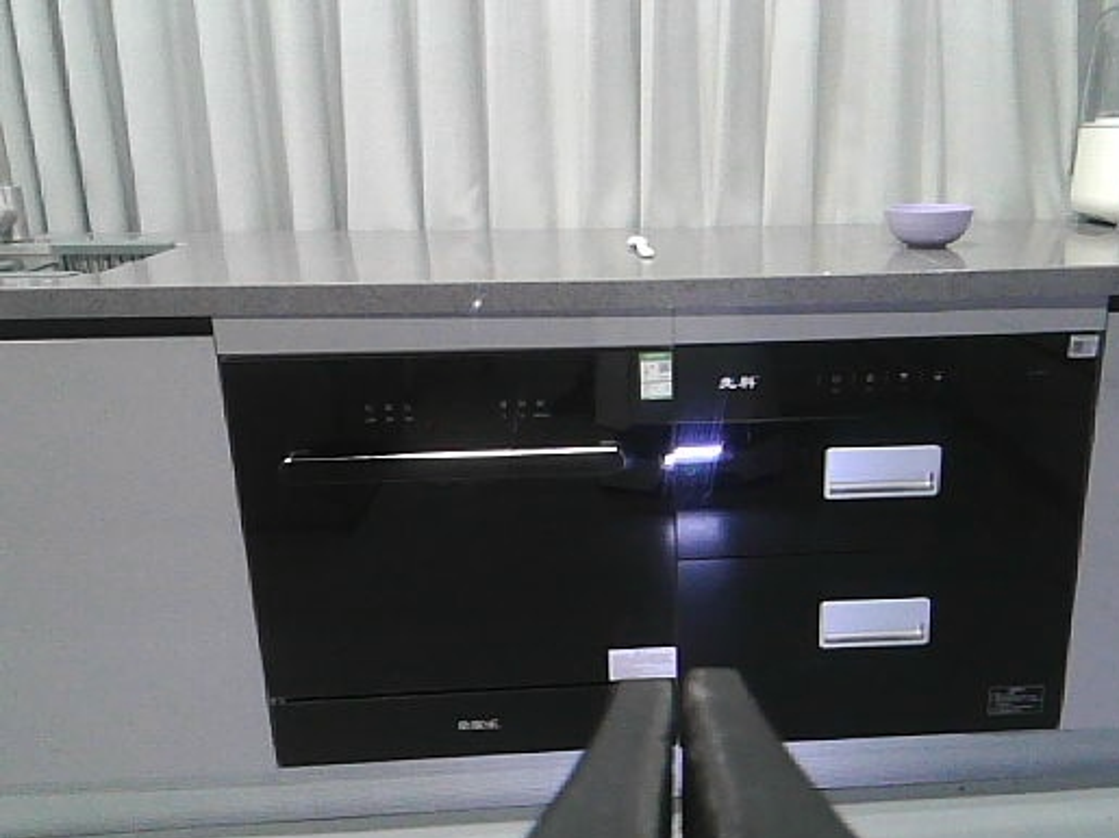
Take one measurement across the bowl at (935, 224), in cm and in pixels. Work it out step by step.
Physical size: about 11.3 cm
Edge pixels: (889, 224), (967, 224)
Apparent size = 967 - 889 = 78 px
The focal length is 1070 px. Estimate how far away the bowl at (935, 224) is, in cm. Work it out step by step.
Depth = focal length * physical size / apparent size = 1070 * 11.3 / 78 = 155.0 cm
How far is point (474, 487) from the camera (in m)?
1.461
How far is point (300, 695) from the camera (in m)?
1.544
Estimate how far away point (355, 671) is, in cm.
153.8
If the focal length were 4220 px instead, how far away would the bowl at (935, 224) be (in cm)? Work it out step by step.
Depth = focal length * physical size / apparent size = 4220 * 11.3 / 78 = 611.4 cm
